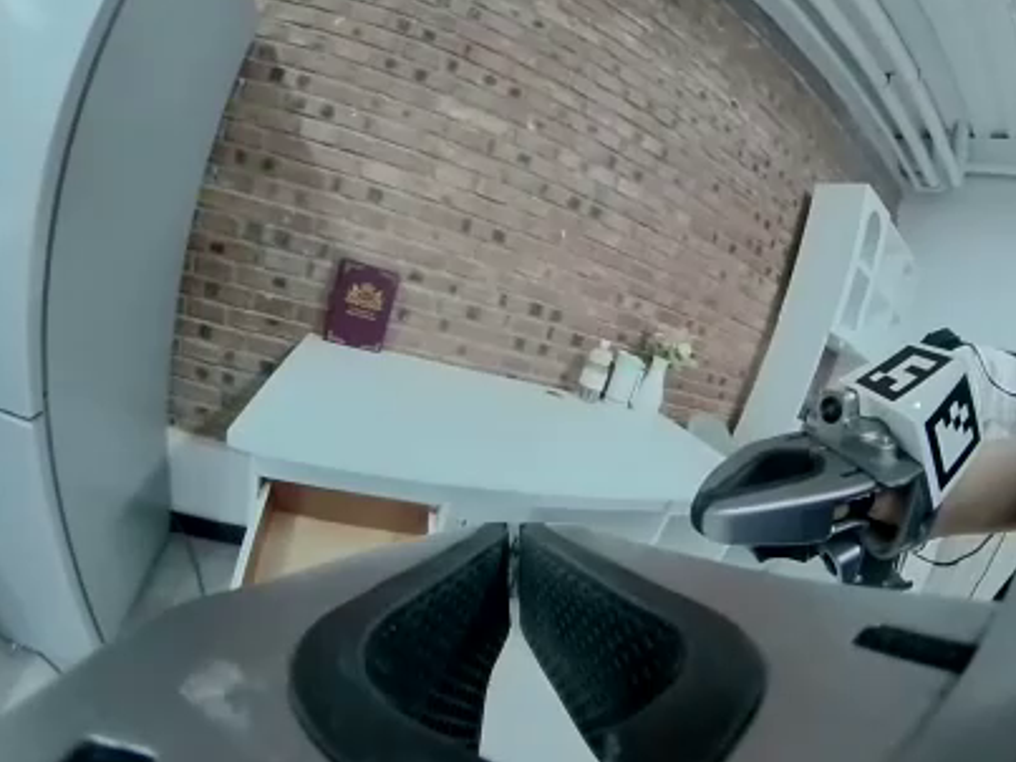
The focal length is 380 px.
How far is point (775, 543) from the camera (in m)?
0.17
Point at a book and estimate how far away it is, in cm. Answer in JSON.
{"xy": [364, 301], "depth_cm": 96.1}
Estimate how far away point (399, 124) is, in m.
0.92
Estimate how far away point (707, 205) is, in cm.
127.8
